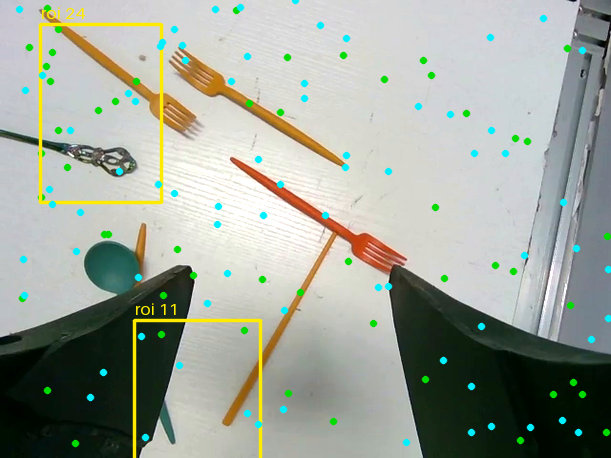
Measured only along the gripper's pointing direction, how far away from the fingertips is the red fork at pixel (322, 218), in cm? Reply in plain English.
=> 13.8 cm.
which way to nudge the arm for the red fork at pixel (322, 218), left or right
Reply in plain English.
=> Looks like right.
